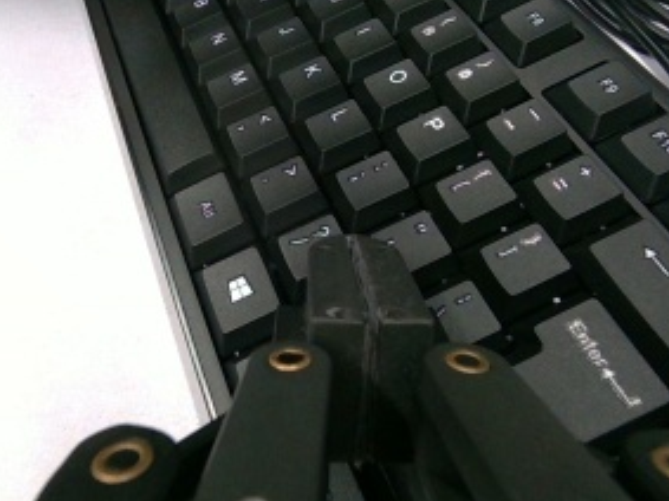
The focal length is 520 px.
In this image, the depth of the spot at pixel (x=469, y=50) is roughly 14.0 centimeters.
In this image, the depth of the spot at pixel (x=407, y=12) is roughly 14.6 centimeters.
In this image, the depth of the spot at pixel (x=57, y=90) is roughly 17.7 centimeters.
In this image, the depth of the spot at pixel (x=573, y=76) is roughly 13.3 centimeters.
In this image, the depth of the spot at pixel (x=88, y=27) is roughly 19.0 centimeters.
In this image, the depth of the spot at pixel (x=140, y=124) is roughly 14.8 centimeters.
